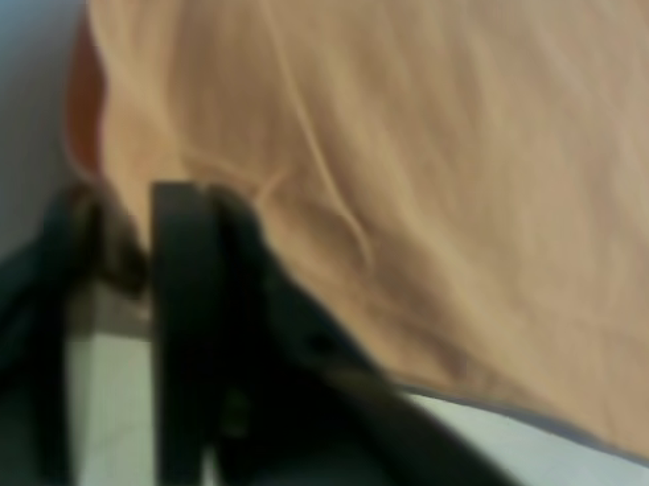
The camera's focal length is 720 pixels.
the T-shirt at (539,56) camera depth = 22.0 cm
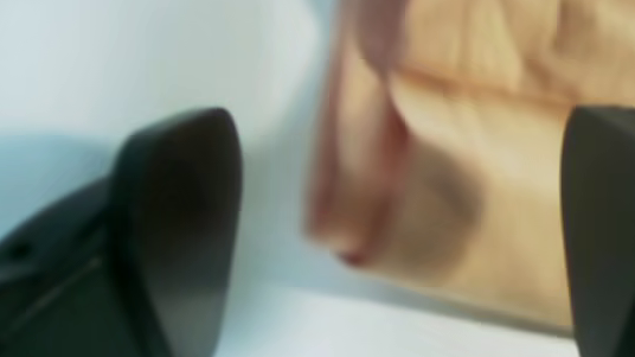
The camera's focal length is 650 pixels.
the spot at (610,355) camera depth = 8.1 cm
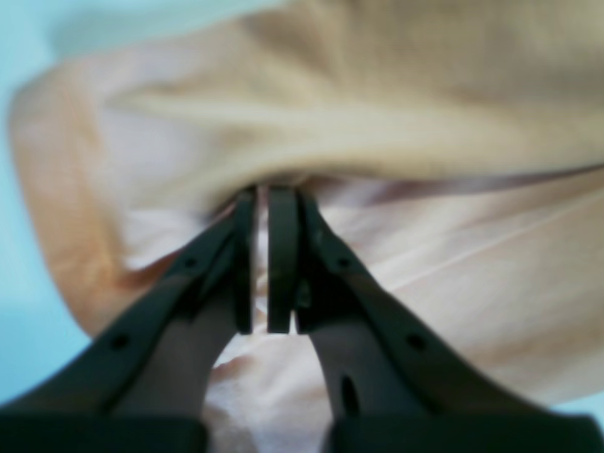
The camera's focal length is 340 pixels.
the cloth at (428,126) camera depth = 11.3 cm
